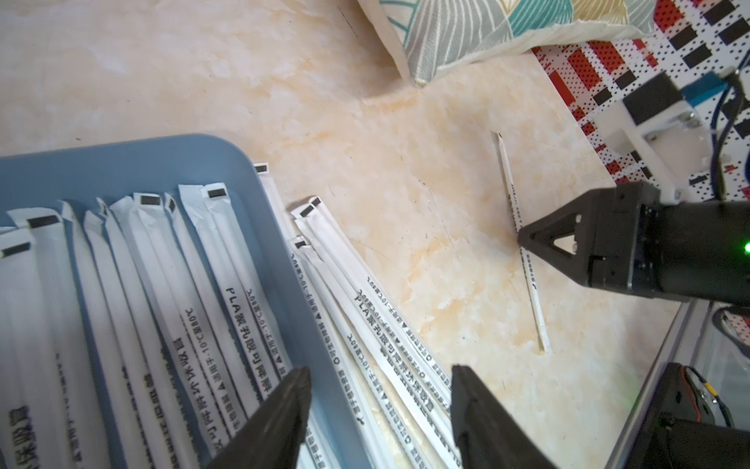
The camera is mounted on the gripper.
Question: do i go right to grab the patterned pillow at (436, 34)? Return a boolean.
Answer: true

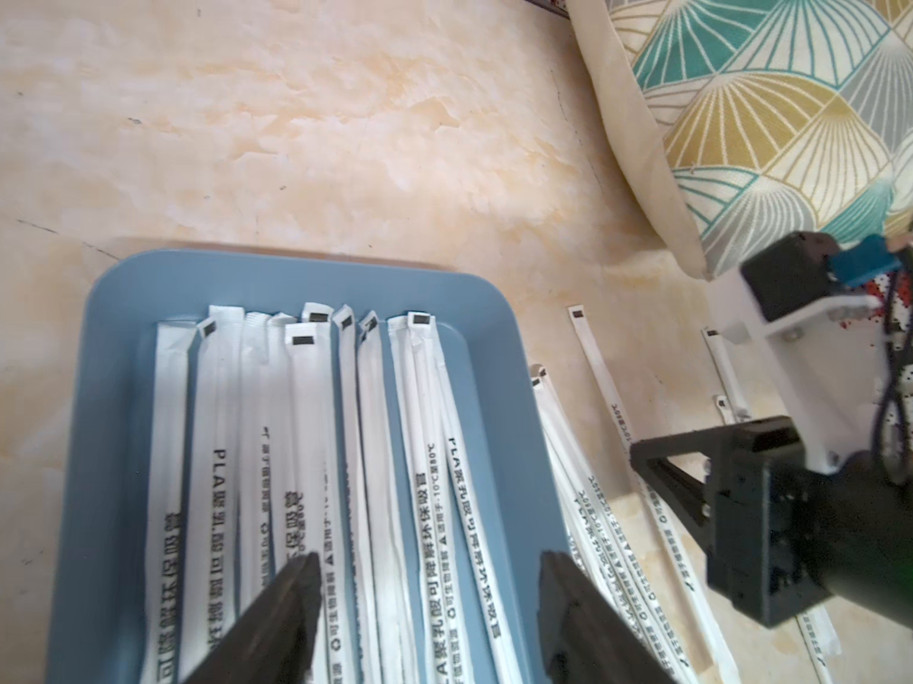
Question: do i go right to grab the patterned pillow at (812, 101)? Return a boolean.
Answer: true

